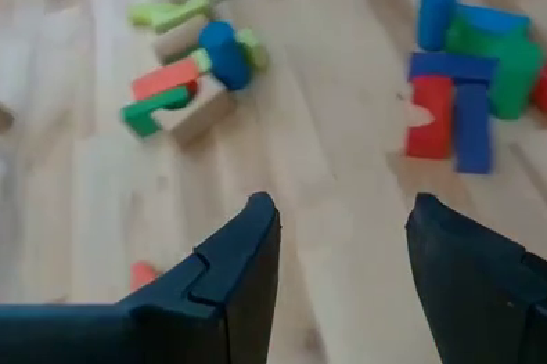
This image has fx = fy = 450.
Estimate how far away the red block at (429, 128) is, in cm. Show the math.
Physical size ≈ 6.6 cm
Edge pixels: (428, 158), (431, 75)
Size in the image = √((431 - 428)² + (158 - 75)²) = 83 px
Depth = focal length · physical size / size in the image = 450 · 6.6 / 83 = 35.8 cm
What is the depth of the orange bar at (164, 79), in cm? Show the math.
Physical size ≈ 6.2 cm
Edge pixels: (133, 92), (197, 67)
Size in the image = √((197 - 133)² + (92 - 67)²) = 69 px
Depth = focal length · physical size / size in the image = 450 · 6.2 / 69 = 40.4 cm
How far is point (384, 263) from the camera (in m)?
0.31
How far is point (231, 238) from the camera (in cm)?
7.9
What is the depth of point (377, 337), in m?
0.29
